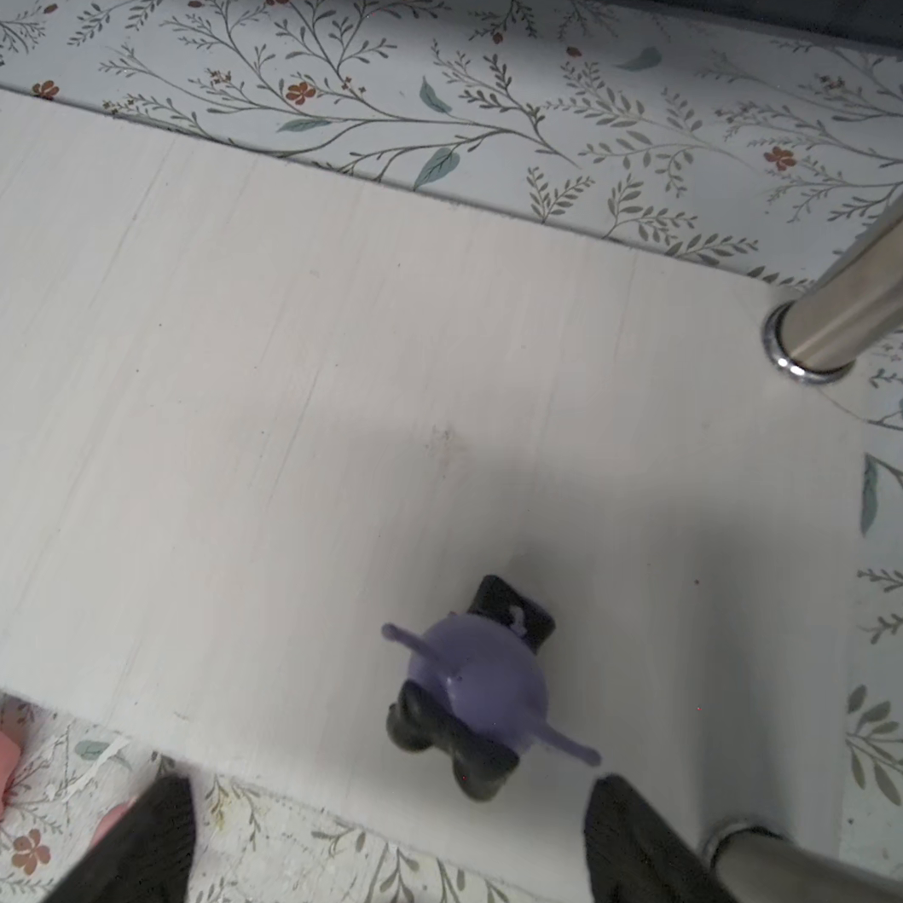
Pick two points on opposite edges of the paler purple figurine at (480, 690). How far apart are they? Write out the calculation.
Actual size ~ 3.8 cm
Edges: (387, 723), (541, 670)
Size in pixels = sqrt((541 - 387)**2 + (723 - 670)**2) = 163 px
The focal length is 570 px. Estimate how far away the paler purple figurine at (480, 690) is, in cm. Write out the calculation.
Depth = focal length * actual size / size in pixels = 570 * 3.8 / 163 = 13.3 cm
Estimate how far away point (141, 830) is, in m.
0.078
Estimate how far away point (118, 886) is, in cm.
6.8
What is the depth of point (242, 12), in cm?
34.0
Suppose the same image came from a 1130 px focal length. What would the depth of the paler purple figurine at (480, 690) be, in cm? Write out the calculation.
Depth = focal length * actual size / size in pixels = 1130 * 3.8 / 163 = 26.3 cm
